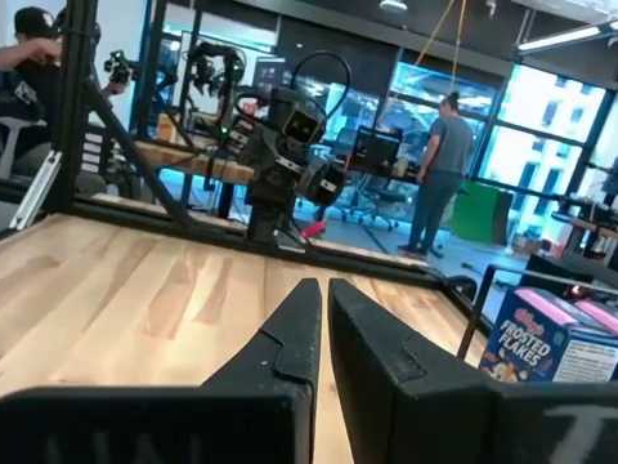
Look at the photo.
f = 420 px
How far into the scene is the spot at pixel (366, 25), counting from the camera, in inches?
~181.6 in.
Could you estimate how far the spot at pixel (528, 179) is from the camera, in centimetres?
~503.7 cm.
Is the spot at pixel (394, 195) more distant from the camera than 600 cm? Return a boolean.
False
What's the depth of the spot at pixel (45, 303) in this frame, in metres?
~0.443 m.
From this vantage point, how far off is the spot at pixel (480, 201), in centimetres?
~486.6 cm.
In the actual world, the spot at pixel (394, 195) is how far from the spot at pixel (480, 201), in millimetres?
~1120 mm.
